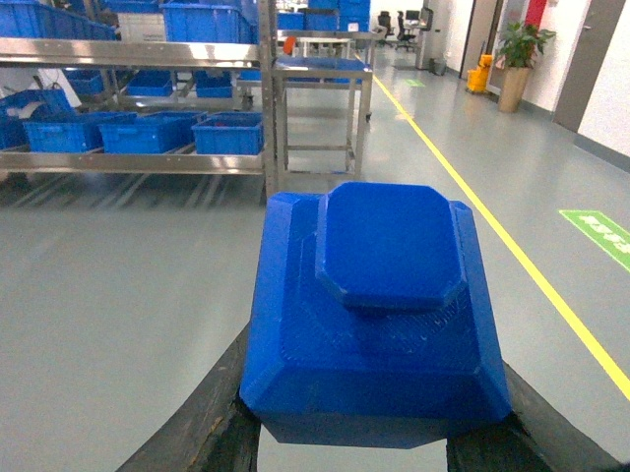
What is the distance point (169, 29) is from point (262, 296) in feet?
6.94

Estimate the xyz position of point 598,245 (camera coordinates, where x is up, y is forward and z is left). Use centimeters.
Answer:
(0.8, 215.3, -149.2)

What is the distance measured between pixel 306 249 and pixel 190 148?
7.833ft

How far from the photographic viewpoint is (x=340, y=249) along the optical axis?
62 mm

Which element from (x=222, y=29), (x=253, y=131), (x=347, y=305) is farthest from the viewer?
(x=253, y=131)

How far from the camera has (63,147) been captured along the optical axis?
2.10 metres

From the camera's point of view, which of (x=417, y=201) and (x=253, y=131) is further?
(x=253, y=131)

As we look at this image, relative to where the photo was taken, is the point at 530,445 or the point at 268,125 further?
the point at 268,125

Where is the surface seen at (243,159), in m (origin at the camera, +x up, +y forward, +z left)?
(0.465, 2.124, 0.430)

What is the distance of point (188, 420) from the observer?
0.206ft

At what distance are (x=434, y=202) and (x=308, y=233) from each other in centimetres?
2.4

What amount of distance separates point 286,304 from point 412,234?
0.02 m

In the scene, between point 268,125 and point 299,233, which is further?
point 268,125

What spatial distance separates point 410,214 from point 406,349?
23mm

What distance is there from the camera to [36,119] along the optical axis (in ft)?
7.22

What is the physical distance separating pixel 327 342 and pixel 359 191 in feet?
0.09

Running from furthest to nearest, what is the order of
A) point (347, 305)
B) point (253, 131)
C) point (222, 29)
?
point (253, 131) → point (222, 29) → point (347, 305)

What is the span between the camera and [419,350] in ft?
0.21

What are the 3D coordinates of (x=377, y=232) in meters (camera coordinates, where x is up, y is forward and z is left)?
(0.002, 0.065, -0.009)

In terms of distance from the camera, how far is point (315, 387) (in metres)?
0.07

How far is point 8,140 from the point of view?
7.063 ft

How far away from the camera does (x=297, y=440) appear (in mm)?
84

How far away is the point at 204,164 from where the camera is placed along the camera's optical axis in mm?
2126
